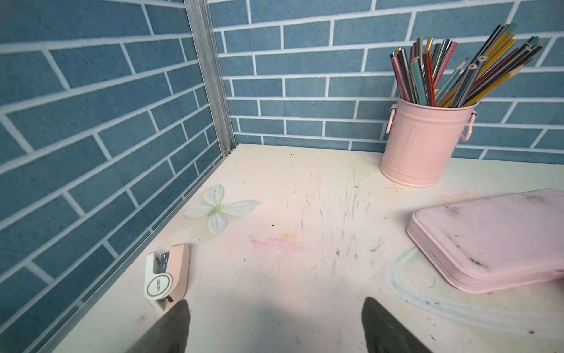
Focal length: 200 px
Q1. Relative to where the hand is now, is the pink pencil case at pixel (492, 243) left or right?
A1. Right

Q2. How far forward until the jaws are level with the pink pencil case?
A2. 9.4 centimetres

